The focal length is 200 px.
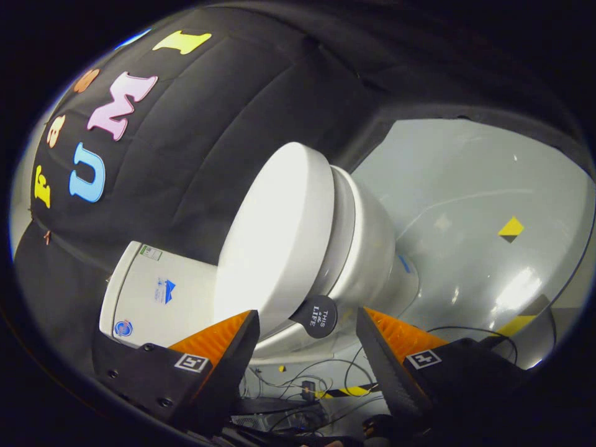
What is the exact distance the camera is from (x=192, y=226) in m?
0.940

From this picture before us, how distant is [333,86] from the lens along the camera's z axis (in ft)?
2.469

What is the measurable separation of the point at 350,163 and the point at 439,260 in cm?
81.3

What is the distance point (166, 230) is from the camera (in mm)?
881

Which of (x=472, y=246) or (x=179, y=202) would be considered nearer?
(x=472, y=246)

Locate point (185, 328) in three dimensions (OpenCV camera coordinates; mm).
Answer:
(-277, 287, 360)

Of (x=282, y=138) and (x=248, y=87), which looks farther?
(x=282, y=138)

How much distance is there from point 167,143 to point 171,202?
325 mm

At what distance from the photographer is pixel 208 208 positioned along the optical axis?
0.927 m

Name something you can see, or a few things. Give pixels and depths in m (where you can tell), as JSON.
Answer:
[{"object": "bowl", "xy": [365, 248]}, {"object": "tank", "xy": [154, 298], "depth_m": 0.375}]

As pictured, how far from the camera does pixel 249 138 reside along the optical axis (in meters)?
0.799

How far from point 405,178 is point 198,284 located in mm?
813

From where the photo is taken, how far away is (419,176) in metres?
0.607

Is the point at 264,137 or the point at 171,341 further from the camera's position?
the point at 264,137

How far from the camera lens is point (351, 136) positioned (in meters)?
0.979

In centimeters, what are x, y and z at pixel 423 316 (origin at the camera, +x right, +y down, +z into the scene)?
(32.5, 28.1, 39.2)

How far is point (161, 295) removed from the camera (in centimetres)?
39.8

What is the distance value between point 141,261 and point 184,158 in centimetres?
53.7
